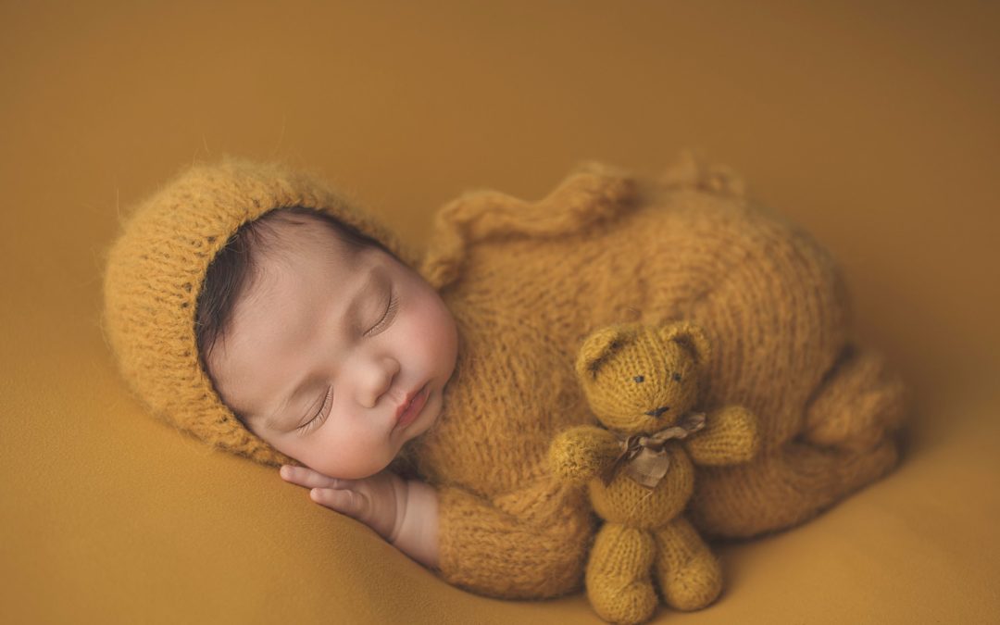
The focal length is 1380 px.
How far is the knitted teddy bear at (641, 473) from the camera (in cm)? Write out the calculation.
Edges: (638, 325), (638, 624)
Actual size ≈ 11.5 cm
Size in pixels = 624 - 325 = 299 px
Depth = focal length * actual size / size in pixels = 1380 * 11.5 / 299 = 53.1 cm
